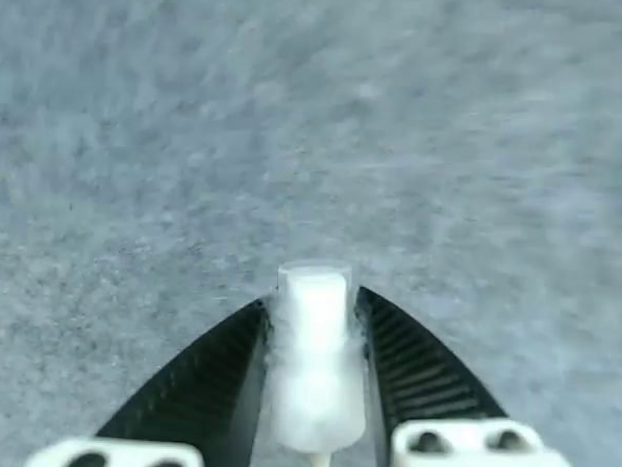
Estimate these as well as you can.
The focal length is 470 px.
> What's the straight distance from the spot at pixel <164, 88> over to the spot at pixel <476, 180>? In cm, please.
10.2 centimeters
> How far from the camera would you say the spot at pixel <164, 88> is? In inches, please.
5.8 inches
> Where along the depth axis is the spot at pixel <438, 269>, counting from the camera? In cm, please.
16.1 centimeters
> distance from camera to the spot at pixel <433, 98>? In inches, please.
5.5 inches
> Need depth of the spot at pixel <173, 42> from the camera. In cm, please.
14.2 centimeters
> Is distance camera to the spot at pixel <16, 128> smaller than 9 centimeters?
no
